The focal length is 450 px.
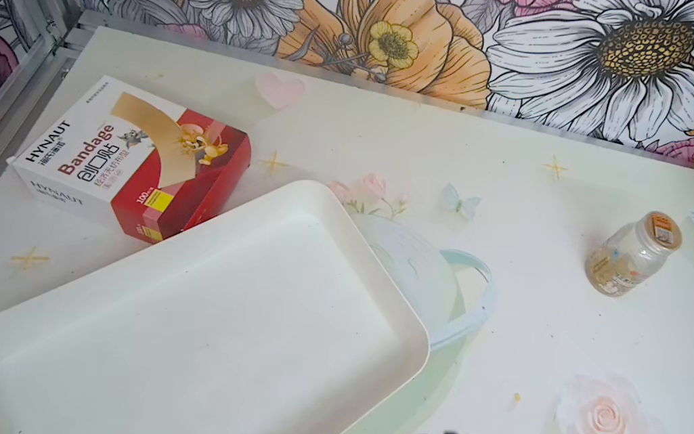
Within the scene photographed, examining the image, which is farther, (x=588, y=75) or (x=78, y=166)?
(x=588, y=75)

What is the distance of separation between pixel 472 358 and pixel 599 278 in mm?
167

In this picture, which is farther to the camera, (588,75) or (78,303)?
(588,75)

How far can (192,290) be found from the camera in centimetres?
40.3

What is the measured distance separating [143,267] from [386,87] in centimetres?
33.1

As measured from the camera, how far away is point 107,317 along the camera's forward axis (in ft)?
1.271

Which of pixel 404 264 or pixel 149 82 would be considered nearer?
pixel 404 264

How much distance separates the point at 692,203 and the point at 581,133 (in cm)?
16.9

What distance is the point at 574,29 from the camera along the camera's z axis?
46.4 centimetres

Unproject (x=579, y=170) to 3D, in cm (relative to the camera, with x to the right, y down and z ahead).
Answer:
(29.4, -5.4, 52.7)

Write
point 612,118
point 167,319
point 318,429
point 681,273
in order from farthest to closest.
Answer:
point 612,118
point 681,273
point 167,319
point 318,429

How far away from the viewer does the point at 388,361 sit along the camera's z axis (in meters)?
0.385

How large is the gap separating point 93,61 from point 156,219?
22.5 centimetres

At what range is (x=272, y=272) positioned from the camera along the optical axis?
41.7cm

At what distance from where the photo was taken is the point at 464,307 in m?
0.422

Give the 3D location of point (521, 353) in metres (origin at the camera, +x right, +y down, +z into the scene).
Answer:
(0.164, 0.120, 0.405)

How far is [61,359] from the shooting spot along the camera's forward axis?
37.1cm

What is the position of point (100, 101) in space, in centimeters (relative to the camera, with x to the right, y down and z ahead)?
(-20.0, -9.2, 43.4)

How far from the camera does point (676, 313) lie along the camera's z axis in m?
0.442

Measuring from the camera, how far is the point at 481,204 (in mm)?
483

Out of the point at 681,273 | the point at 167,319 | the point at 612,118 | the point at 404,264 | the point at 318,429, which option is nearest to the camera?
the point at 318,429

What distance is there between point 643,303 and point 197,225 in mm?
447

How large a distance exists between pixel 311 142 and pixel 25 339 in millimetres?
270
